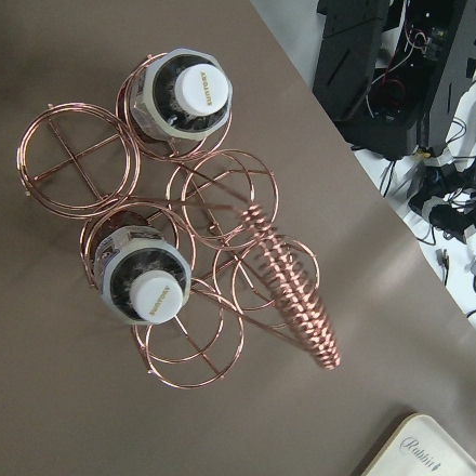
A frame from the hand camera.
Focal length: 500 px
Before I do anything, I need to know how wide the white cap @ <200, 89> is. The width of the white cap @ <200, 89> is 3.9 centimetres.
